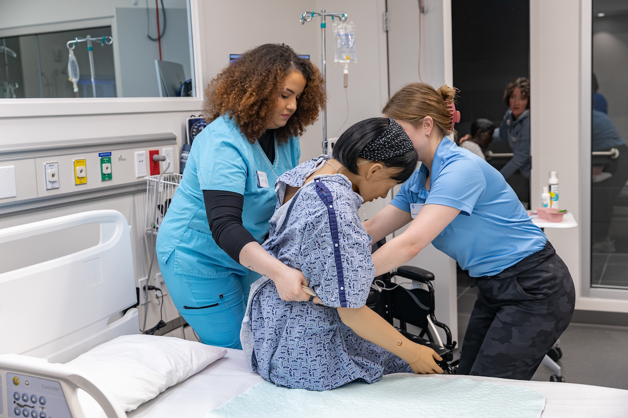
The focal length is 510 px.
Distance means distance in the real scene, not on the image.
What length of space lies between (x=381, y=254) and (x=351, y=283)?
19cm

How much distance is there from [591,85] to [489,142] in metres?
0.74

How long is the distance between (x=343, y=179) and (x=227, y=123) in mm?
518

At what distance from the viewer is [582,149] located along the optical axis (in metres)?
3.29

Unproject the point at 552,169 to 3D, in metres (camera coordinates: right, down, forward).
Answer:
(1.58, -0.26, 3.34)

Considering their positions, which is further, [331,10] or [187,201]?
[331,10]

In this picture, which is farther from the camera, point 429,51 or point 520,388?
point 429,51

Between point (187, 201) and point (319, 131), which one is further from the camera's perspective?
point (319, 131)

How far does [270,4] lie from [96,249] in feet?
7.39

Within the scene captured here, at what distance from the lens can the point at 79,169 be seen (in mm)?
2064

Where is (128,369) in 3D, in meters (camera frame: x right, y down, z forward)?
(-0.50, 0.44, 1.37)

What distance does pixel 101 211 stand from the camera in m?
1.69

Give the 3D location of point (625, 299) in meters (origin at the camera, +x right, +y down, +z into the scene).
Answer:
(2.09, 0.61, 3.39)

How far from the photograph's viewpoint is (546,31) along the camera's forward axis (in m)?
3.26

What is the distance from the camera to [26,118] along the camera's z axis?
1891mm

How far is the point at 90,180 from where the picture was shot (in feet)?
6.98

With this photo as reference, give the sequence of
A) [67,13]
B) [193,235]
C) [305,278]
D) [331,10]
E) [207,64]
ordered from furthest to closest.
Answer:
1. [331,10]
2. [207,64]
3. [67,13]
4. [193,235]
5. [305,278]

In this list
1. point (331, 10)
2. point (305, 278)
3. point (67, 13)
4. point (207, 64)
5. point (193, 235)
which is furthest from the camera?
point (331, 10)

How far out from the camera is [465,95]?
3723 mm

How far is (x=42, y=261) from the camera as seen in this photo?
79.6 inches

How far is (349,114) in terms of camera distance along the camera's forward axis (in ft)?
11.7

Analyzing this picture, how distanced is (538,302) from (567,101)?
2142 mm

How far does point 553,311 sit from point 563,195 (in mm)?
1996
